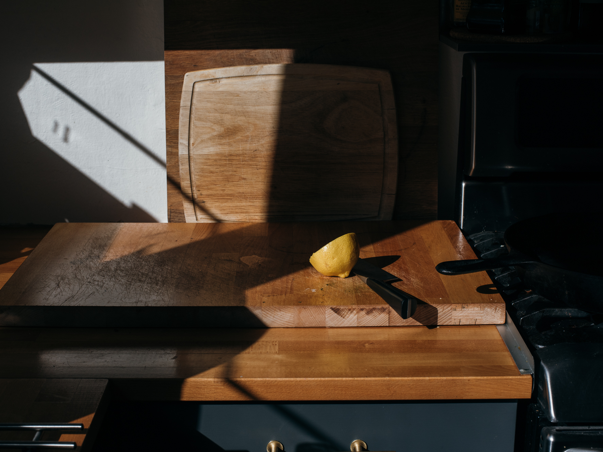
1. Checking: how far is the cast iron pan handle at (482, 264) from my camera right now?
Its depth is about 0.941 metres.
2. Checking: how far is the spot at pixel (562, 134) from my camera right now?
Its depth is about 1.175 metres.
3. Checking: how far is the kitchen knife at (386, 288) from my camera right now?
Its depth is about 0.979 metres.
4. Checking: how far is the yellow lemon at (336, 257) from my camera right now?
Its depth is about 1.037 metres.
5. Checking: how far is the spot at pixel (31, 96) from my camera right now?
Its depth is about 1.391 metres.
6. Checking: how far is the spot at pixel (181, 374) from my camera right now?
Its depth is about 0.895 metres.
